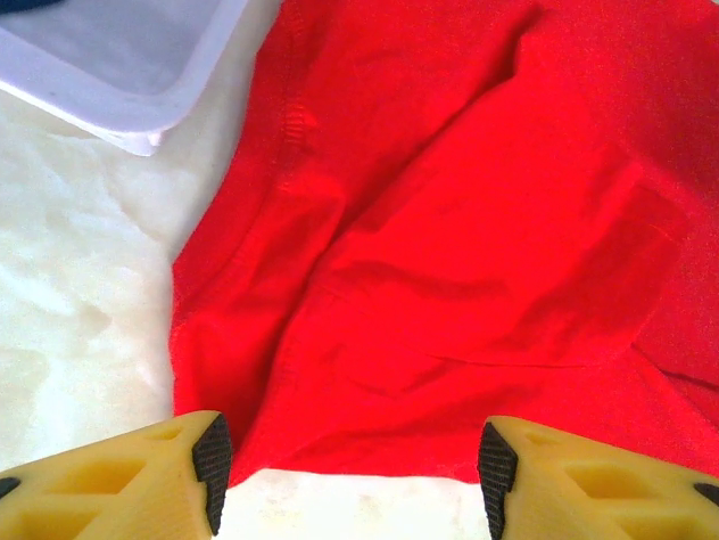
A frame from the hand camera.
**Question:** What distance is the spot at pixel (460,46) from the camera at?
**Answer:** The spot at pixel (460,46) sits about 226 millimeters away.

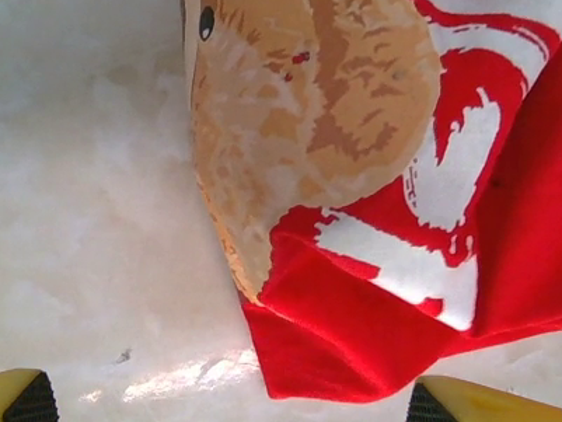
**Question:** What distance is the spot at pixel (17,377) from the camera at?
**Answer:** The spot at pixel (17,377) sits about 83 millimeters away.

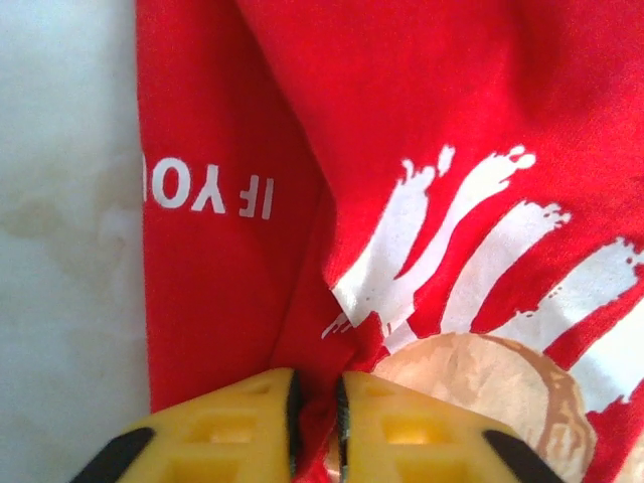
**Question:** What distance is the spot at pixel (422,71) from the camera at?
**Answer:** The spot at pixel (422,71) sits about 82 millimeters away.

